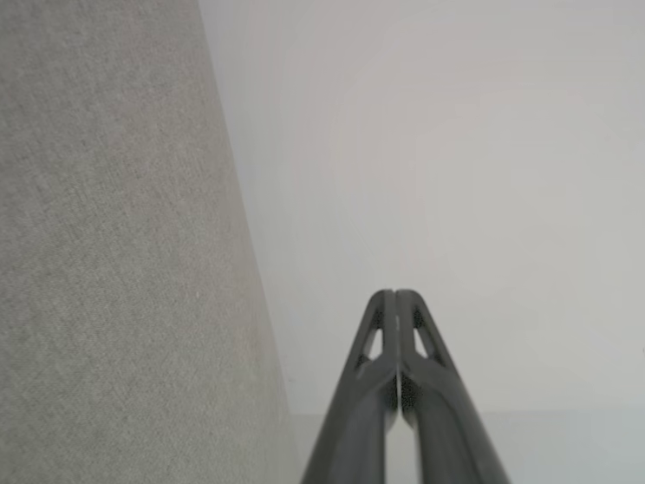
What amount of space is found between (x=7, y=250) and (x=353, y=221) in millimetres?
475

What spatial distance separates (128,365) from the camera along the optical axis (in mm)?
248

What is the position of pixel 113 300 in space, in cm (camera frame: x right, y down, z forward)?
(-10.4, 2.9, 23.7)

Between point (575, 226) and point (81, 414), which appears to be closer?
point (81, 414)

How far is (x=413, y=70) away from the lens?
502mm

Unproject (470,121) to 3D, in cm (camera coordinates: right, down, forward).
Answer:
(18.2, -15.2, 51.4)

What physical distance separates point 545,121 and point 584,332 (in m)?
0.363

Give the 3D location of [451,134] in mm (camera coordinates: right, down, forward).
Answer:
(162, -137, 529)

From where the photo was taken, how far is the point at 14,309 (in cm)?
18.5

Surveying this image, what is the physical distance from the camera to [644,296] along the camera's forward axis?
0.581 metres

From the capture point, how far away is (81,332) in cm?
21.7

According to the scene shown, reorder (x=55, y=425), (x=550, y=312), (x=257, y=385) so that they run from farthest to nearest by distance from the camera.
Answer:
(x=550, y=312) > (x=257, y=385) > (x=55, y=425)

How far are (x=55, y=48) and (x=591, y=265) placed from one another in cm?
63.7

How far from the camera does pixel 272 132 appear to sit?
58.5 centimetres

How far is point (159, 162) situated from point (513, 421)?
781mm

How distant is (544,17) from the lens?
1.411ft

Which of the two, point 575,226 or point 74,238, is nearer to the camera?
point 74,238

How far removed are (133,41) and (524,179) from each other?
46.1 cm

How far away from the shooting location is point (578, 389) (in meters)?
0.706

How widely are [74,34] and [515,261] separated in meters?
0.566

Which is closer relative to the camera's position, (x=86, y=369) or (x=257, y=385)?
(x=86, y=369)

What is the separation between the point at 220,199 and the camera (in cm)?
37.3

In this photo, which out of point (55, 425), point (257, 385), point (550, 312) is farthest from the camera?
point (550, 312)
